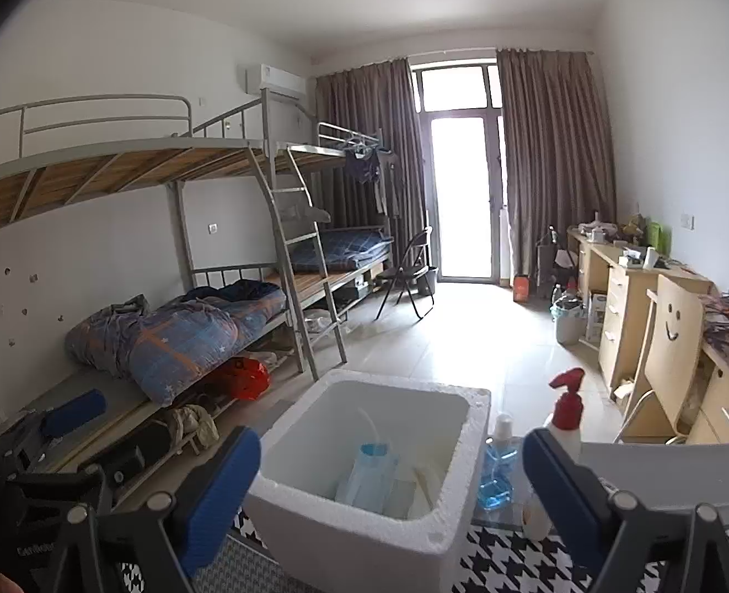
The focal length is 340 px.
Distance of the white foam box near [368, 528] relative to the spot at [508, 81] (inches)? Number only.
148.1

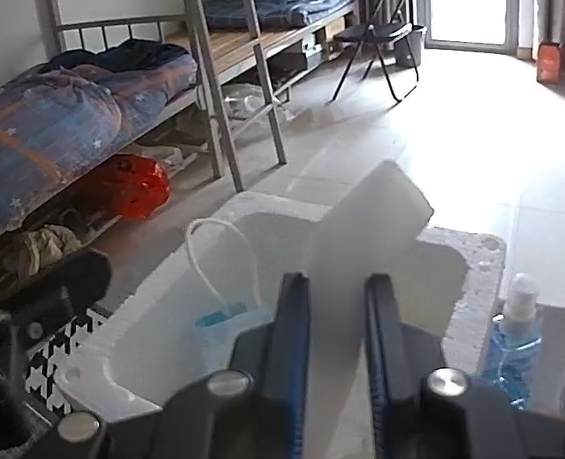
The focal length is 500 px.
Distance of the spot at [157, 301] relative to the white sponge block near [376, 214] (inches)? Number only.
6.1

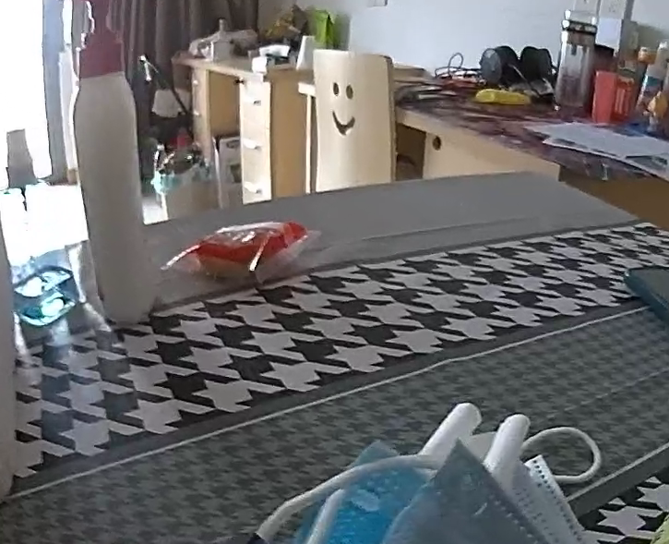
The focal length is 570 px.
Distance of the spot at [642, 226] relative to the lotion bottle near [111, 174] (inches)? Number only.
17.7

